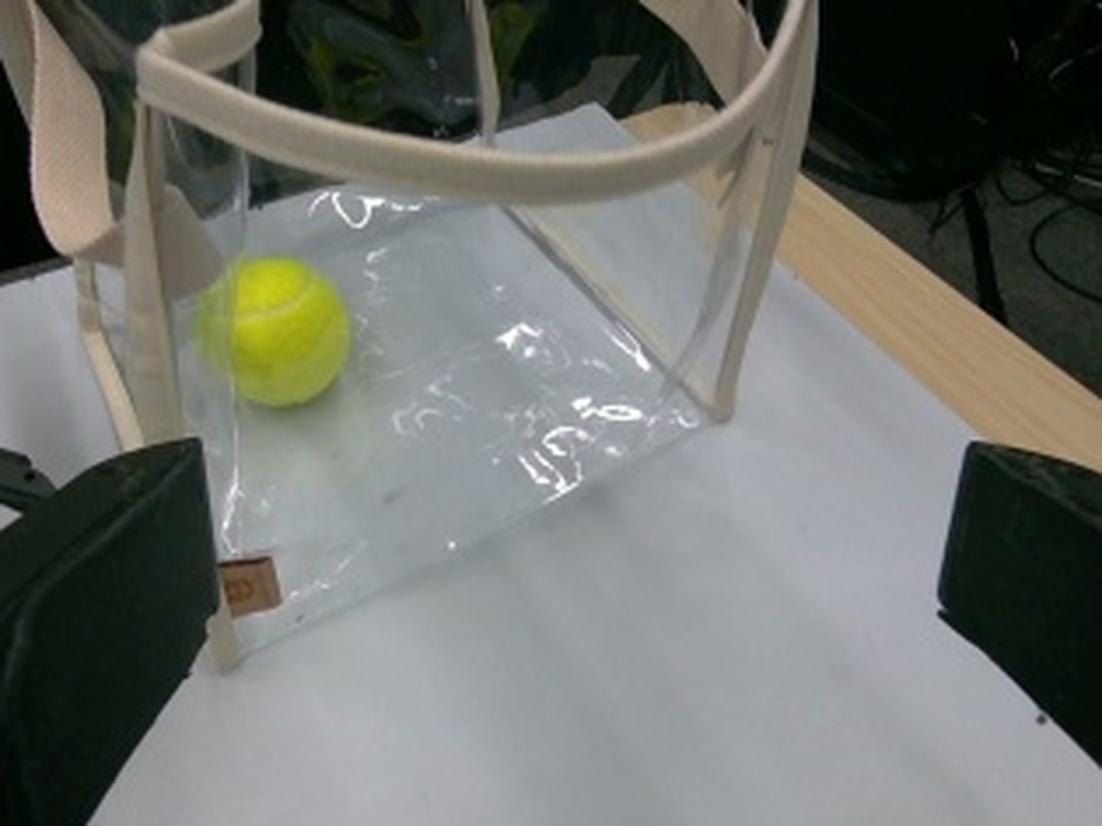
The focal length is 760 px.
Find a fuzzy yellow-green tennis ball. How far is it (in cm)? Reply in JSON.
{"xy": [288, 320], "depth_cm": 32.2}
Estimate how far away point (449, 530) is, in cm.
32.5
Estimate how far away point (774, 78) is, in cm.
16.5
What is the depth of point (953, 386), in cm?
40.3
